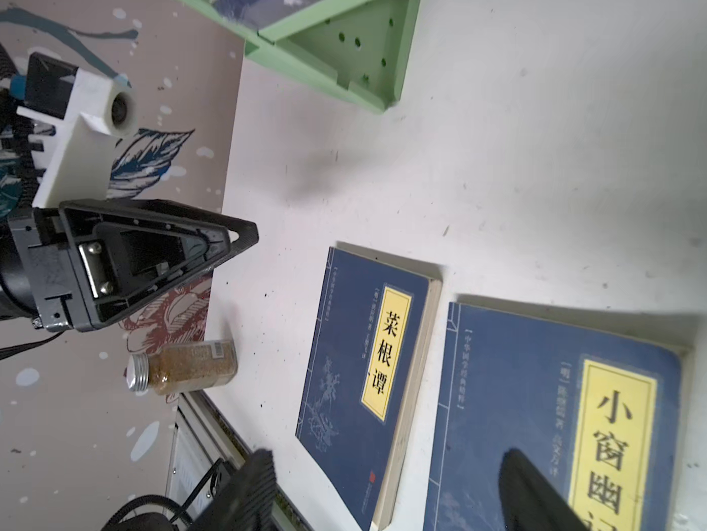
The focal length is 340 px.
true distance the spot at pixel <79, 137> to the spot at pixel <318, 172> (centimeters): 20
depth reading for the spot at pixel <182, 189> (centimeters): 60
the spot at pixel <37, 389> z distance from camera (centimeters): 53
farther object (the spot at pixel <692, 497> | the spot at pixel <318, 172>): spot at pixel <318, 172>
the spot at pixel <415, 263> distance from viewpoint (centimeters): 27
the spot at pixel <90, 210> → the spot at pixel <37, 389> length (centimeters): 49
